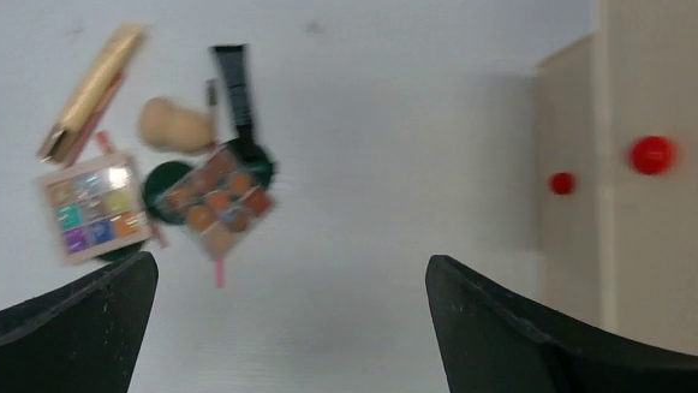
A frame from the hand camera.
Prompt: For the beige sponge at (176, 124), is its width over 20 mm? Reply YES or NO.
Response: YES

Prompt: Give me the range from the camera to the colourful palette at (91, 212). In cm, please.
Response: ~36.3 cm

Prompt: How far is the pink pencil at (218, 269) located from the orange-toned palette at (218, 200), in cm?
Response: ~5.5 cm

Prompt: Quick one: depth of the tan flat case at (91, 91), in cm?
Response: ~36.2 cm

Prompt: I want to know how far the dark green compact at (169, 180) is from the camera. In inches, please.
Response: ~14.6 in

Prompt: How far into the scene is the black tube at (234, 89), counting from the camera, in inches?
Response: ~14.9 in

